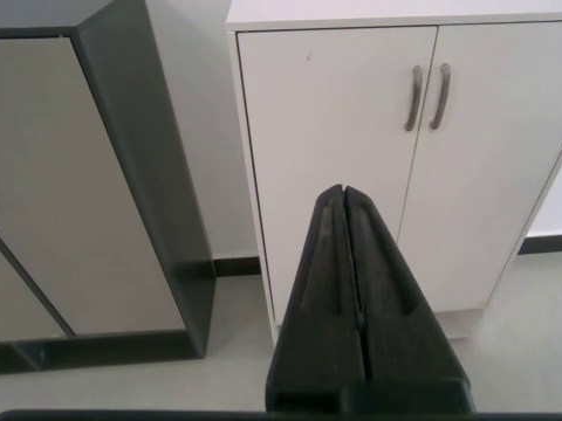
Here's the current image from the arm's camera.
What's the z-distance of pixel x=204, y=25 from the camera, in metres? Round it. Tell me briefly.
About 0.55 m.
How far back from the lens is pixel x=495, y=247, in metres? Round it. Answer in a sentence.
I'd estimate 0.56 m.
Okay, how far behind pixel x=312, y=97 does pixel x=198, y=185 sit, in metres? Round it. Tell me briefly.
Looks like 0.33 m.
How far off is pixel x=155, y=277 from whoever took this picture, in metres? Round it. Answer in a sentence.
The camera is 0.57 m from pixel x=155, y=277.
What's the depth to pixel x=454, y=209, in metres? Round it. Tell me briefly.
Roughly 0.51 m from the viewpoint.
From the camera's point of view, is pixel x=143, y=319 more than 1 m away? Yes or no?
no
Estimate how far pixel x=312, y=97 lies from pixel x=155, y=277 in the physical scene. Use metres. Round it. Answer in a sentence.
I get 0.35 m.
